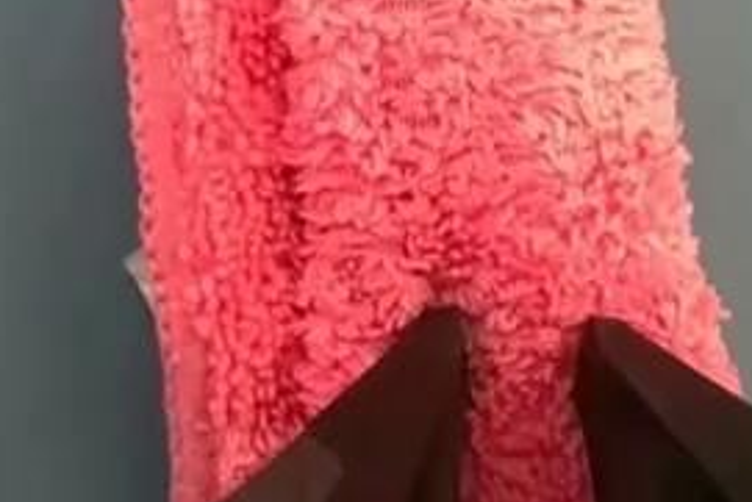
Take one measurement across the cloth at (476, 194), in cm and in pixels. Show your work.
Real size ≈ 6.8 cm
Opposite edges: (141, 219), (686, 180)
Apparent size = √((686 − 141)² + (219 − 180)²) = 546 px
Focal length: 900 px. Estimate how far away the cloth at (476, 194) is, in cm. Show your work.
Depth = focal length × real size / apparent size = 900 × 6.8 / 546 = 11.2 cm
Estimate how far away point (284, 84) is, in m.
0.114
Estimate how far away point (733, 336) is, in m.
0.172
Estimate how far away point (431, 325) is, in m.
0.104
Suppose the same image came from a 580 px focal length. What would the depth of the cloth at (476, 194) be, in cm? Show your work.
Depth = focal length × real size / apparent size = 580 × 6.8 / 546 = 7.2 cm
